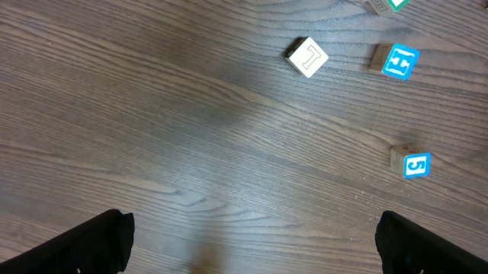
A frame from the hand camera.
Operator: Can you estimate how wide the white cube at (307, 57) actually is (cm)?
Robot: Around 3 centimetres across.
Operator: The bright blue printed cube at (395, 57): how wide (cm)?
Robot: It's about 4 centimetres across.
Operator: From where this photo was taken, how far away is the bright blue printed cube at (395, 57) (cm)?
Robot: Estimated at 25 centimetres.
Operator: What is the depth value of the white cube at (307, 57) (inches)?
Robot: Its depth is about 10 inches.
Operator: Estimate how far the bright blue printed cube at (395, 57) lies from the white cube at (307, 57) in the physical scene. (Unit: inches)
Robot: That's roughly 4 inches.
